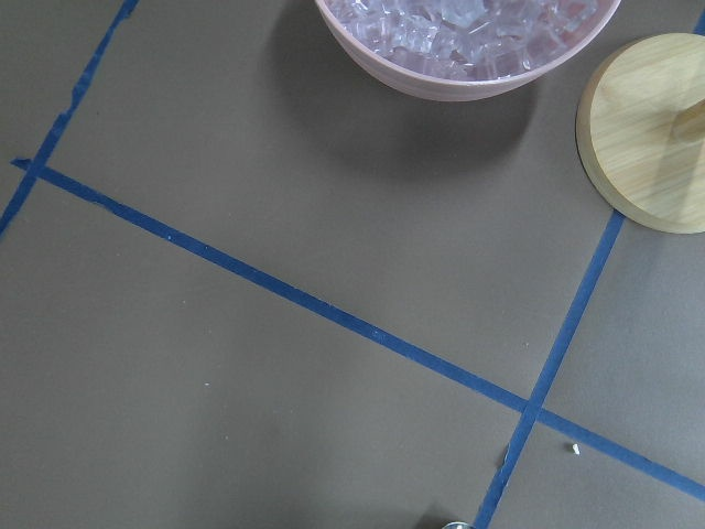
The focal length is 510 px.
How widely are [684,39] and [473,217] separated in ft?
0.674

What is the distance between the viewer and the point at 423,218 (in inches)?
14.64

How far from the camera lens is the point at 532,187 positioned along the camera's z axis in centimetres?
37.5

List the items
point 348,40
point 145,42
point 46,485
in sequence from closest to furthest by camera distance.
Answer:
point 348,40, point 46,485, point 145,42

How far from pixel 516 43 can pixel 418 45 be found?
0.063 meters

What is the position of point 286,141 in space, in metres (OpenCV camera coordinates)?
(-0.049, -0.090, 0.376)

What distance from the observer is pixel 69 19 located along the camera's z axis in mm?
383

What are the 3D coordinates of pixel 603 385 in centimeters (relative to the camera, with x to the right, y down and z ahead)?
(17.7, 8.7, 36.2)

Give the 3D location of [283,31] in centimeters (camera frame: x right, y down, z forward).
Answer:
(-5.3, -17.5, 38.4)

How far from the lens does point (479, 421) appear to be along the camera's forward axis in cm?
35.8

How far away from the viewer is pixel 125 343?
0.360 meters

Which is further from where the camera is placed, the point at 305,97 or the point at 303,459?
the point at 305,97

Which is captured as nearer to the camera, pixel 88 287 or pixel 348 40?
pixel 348 40

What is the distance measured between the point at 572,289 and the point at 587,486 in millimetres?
138

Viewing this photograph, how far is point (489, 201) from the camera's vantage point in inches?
14.71

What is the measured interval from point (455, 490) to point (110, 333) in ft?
0.872

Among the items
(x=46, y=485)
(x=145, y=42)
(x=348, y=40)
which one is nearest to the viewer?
(x=348, y=40)

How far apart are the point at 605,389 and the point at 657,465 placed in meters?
0.063

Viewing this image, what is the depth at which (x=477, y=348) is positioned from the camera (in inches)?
14.29

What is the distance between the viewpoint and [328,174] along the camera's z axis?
1.227 feet

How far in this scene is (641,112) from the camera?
368 millimetres

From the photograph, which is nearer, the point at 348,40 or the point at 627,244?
the point at 348,40

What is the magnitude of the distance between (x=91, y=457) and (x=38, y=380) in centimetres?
6.6
